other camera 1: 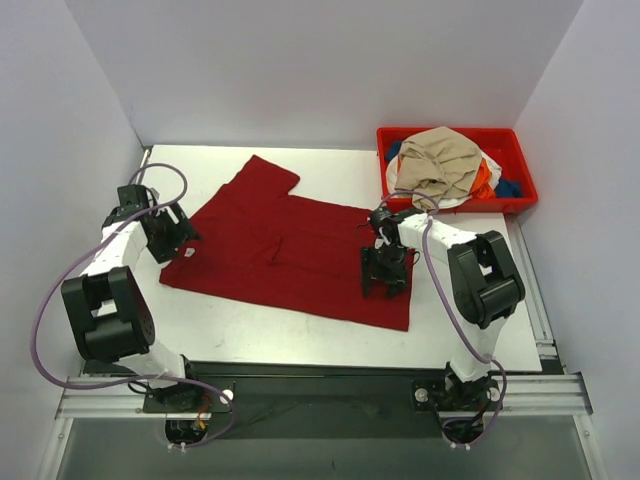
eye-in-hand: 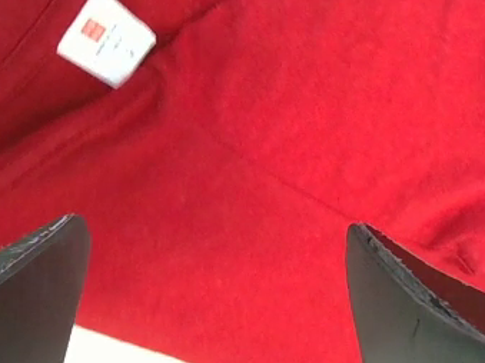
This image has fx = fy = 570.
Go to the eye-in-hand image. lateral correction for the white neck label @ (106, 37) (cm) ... 3.9 to the left
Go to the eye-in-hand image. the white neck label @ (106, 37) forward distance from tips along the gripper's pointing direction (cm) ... 7.2
